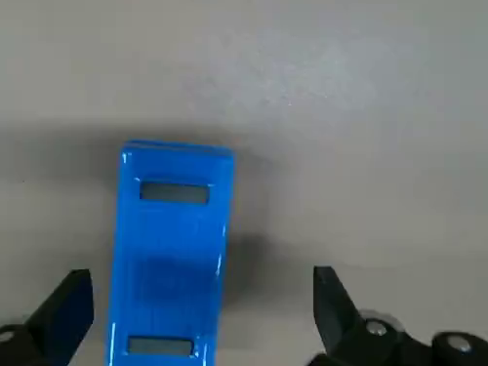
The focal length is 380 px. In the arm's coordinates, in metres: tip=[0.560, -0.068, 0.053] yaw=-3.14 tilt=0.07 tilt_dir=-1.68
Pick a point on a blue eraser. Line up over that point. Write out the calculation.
Blue eraser: pixel (177, 185)
Spot straight below the gripper: (207, 257)
Error right in the picture ≈ -0.013 m
Error up in the picture ≈ 0.033 m
Picture right, in the arm's axes = (cos(yaw), sin(yaw)) = (cos(-3.14), sin(-3.14)) = (-1.000, -0.002)
Picture up, in the arm's axes = (-sin(yaw), cos(yaw)) = (0.002, -1.000)
Move = error right × picture right + error up × picture up = -0.013 × (-1.000, -0.002) + 0.033 × (0.002, -1.000) = (0.013, -0.033) m
Target = tip + move = (0.560, -0.068) + (0.013, -0.033) = (0.573, -0.101) m
Length of the move = √(0.013² + (-0.033)²) = 0.035 m
Lined up before moving (within 0.02 m)? 0.035 ≥ 0.02, so no
